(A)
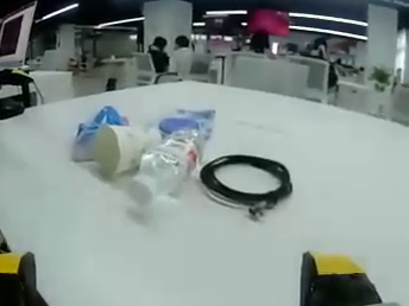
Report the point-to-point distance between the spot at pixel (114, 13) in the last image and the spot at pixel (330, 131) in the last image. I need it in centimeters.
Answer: My estimate is 527.8 cm.
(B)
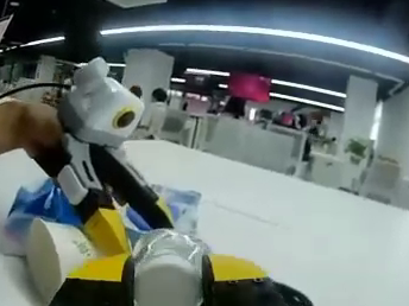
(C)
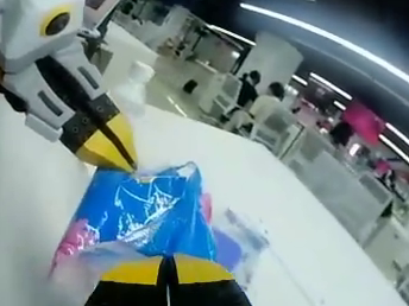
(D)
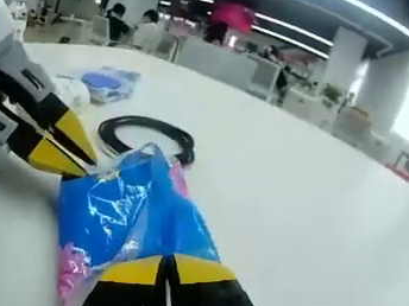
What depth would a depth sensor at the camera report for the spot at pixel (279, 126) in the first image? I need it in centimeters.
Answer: Around 63.7 cm.
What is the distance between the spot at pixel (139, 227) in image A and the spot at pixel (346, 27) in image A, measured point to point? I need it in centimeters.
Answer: It comes to 591.4 cm.
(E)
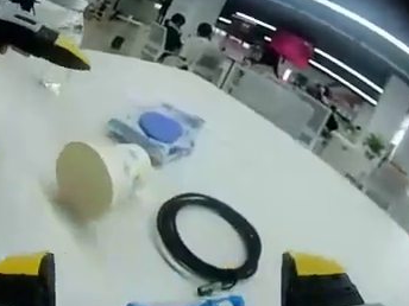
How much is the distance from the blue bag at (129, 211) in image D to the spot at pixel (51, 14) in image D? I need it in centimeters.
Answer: My estimate is 566.1 cm.
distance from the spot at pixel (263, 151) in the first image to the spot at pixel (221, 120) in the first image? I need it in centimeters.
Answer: Close to 21.0 cm.
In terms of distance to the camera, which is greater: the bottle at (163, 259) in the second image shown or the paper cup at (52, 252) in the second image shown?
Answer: I'd go with the paper cup.
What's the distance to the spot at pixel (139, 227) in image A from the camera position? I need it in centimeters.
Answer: Roughly 25.1 cm.
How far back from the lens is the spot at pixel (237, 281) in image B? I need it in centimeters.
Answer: Roughly 8.5 cm from the viewpoint.
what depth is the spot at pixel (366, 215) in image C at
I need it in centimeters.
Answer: Estimated at 102.3 cm.
